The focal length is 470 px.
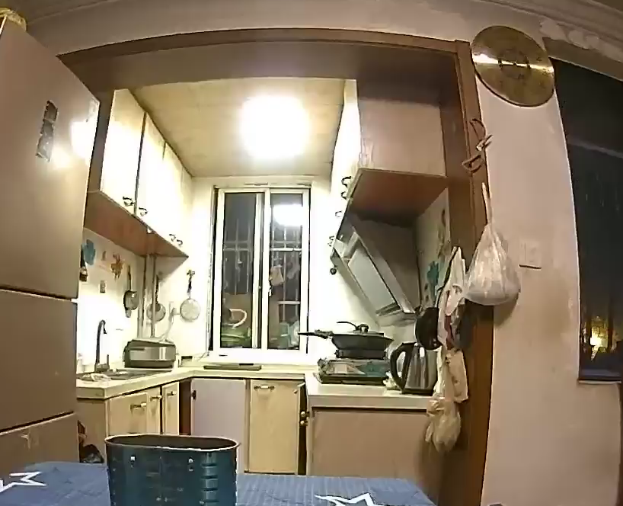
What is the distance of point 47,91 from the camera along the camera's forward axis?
1.13m

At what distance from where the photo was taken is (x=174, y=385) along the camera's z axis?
2597mm

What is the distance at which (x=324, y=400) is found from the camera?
64.53 inches

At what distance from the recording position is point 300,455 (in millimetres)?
2884

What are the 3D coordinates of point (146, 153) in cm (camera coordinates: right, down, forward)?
(-92.8, -61.3, 258.5)

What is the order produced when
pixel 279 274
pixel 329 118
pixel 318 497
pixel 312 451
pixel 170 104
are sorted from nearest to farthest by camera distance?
pixel 318 497 → pixel 312 451 → pixel 170 104 → pixel 329 118 → pixel 279 274

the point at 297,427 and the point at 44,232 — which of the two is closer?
the point at 44,232

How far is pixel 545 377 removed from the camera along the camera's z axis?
140.4 centimetres

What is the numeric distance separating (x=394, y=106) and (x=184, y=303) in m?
2.37

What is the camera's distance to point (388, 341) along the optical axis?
2328 millimetres

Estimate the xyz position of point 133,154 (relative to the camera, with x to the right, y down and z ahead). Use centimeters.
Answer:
(-93.7, -57.5, 240.2)

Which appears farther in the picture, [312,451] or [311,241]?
[311,241]

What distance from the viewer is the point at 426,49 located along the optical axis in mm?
1632

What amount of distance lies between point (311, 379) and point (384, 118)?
134.5 cm

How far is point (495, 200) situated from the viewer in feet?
4.98

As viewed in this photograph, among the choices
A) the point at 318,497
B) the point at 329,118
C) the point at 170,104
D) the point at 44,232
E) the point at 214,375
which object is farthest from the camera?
the point at 214,375

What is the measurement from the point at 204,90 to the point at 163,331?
1.92 meters

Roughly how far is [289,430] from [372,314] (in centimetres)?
95.7

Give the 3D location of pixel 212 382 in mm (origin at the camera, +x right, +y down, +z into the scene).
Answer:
(-667, 861, 3040)

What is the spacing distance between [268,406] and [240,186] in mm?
1826

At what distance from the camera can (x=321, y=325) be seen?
11.941 feet

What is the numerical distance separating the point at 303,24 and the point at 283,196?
2289mm

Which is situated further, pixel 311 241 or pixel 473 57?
pixel 311 241
